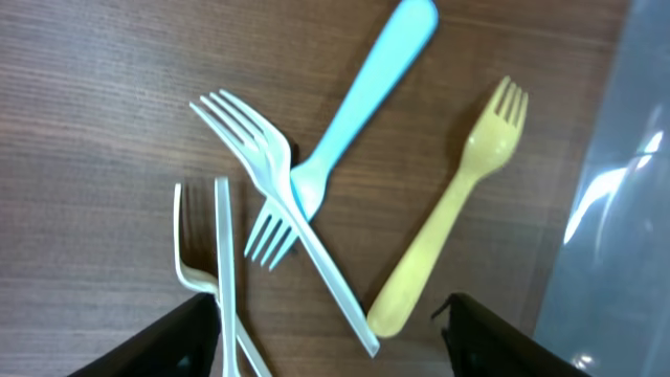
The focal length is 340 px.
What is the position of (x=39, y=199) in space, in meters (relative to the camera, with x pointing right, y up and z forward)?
(-0.149, -0.005, 0.168)

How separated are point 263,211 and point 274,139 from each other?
38mm

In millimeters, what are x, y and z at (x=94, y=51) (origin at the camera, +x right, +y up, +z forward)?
(-117, 67, 164)

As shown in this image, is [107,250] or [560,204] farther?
[560,204]

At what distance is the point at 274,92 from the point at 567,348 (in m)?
0.239

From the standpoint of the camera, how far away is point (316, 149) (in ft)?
0.583

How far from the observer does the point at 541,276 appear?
0.207 meters

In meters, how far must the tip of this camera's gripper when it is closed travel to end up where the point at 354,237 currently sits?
0.096

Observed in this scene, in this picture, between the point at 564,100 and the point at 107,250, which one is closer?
the point at 107,250

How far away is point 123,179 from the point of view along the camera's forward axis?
17.2 centimetres

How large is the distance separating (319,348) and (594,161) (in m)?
0.197

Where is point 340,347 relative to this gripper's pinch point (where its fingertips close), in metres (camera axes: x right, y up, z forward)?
(0.004, -0.058, 0.101)

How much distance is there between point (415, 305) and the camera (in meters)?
0.199

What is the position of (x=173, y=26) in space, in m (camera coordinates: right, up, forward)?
(-0.080, 0.080, 0.167)

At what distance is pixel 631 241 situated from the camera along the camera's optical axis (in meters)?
0.211

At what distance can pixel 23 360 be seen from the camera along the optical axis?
17.7cm

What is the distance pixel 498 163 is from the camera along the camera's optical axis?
0.187 metres

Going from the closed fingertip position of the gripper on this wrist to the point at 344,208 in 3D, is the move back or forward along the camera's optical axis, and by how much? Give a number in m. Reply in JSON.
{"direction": "forward", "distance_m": 0.092}

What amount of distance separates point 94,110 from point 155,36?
4.8 cm

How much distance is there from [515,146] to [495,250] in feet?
0.204

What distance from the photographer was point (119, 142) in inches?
6.69

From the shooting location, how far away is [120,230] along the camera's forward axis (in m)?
0.175

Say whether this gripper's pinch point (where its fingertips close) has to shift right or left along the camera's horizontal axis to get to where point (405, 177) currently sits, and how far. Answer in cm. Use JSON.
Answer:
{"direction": "right", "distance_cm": 4.0}
